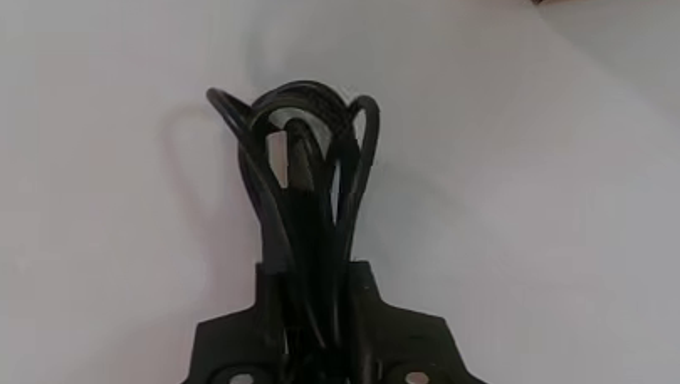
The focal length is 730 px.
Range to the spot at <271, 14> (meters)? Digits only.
0.181
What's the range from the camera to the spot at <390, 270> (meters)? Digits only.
0.184
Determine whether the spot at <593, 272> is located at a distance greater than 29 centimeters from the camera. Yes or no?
no
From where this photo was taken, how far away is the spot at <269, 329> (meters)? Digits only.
0.126
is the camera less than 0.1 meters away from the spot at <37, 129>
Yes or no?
no
